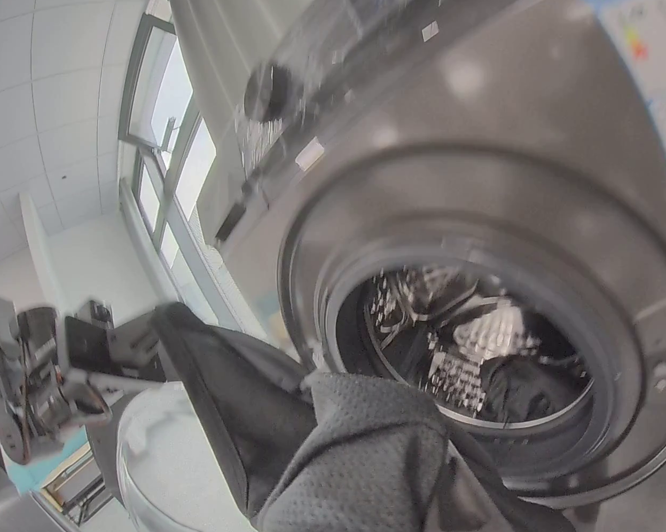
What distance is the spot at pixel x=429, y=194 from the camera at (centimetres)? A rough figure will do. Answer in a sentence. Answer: In this image, the depth of the spot at pixel x=429, y=194 is roughly 19 cm.
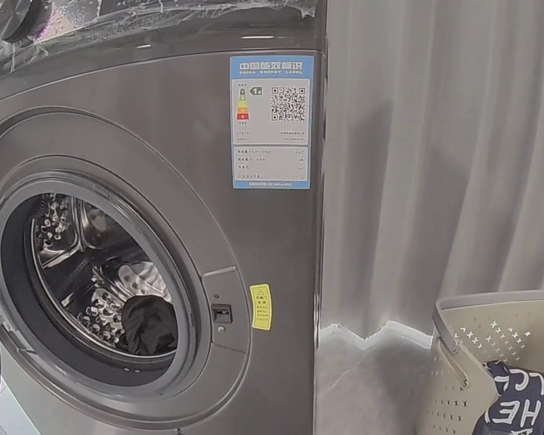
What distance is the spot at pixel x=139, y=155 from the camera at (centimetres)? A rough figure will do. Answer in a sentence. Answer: In this image, the depth of the spot at pixel x=139, y=155 is roughly 30 cm.
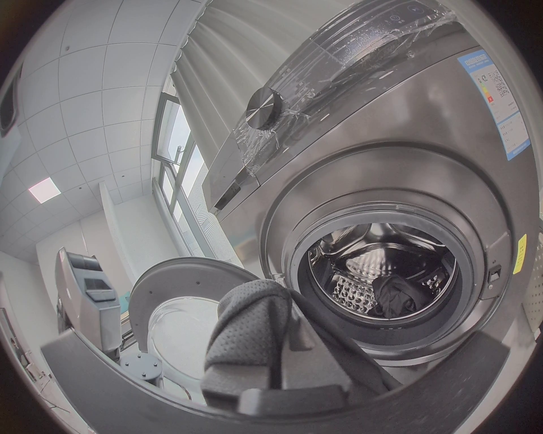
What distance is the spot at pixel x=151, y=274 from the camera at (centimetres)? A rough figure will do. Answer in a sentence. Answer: In this image, the depth of the spot at pixel x=151, y=274 is roughly 26 cm.
